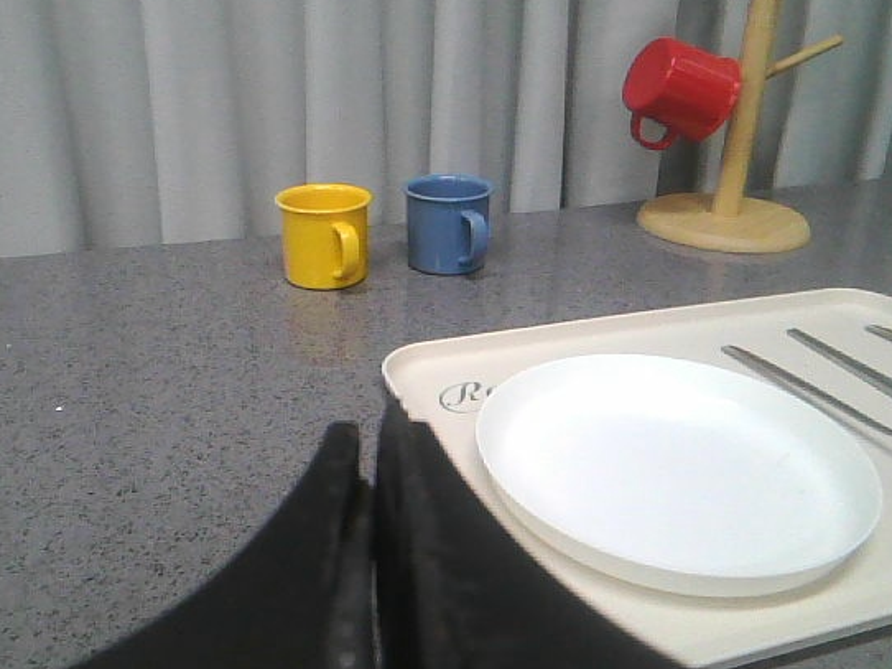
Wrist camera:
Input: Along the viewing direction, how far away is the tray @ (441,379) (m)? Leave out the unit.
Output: 0.503
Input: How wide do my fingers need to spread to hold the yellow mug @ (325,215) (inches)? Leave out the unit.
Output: 2.7
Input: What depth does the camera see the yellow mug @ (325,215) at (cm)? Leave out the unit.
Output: 61.6
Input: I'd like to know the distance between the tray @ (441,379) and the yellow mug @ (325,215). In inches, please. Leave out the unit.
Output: 7.1
